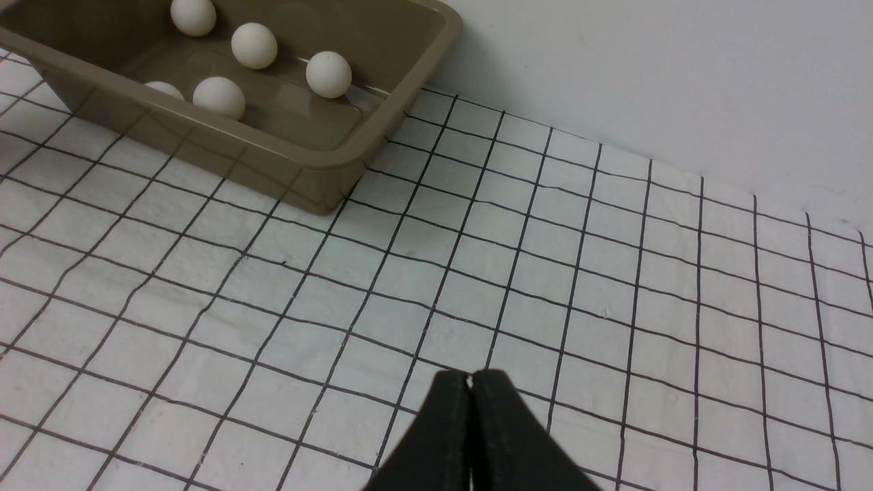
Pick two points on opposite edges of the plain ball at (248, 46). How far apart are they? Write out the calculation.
Physical size ≈ 3.9 cm
Edge pixels: (231, 46), (277, 46)
Apparent size = 277 - 231 = 46 px
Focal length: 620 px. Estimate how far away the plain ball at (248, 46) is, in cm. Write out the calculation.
Depth = focal length · physical size / apparent size = 620 · 3.9 / 46 = 52.6 cm
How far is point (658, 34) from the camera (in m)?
0.489
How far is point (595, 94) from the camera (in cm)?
54.5
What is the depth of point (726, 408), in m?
0.424
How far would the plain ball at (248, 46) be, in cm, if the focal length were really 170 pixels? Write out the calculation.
Depth = focal length · physical size / apparent size = 170 · 3.9 / 46 = 14.4 cm
